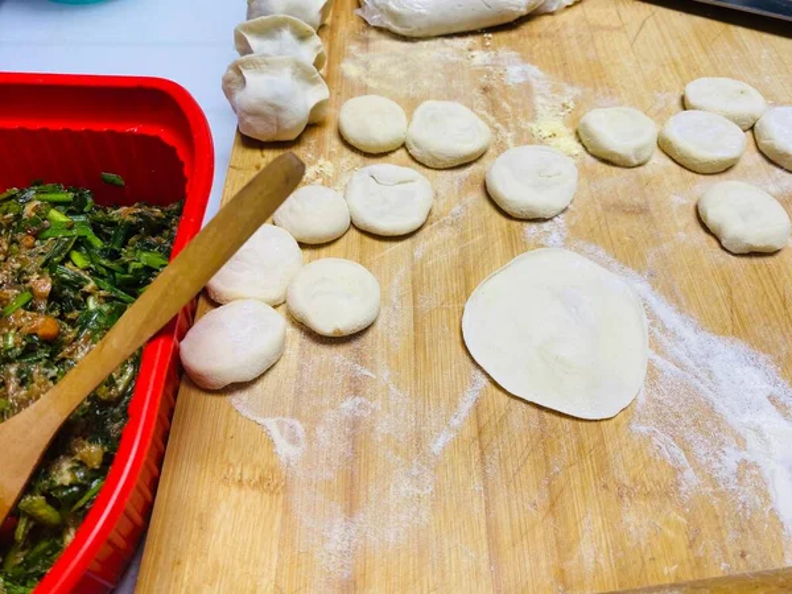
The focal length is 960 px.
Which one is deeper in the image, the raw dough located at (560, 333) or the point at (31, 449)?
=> the raw dough located at (560, 333)
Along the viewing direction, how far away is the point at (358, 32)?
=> 57.1 cm
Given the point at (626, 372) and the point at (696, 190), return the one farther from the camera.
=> the point at (696, 190)
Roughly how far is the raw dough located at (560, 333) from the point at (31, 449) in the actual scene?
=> 23.2 cm
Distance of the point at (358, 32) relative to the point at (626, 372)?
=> 26.8 cm
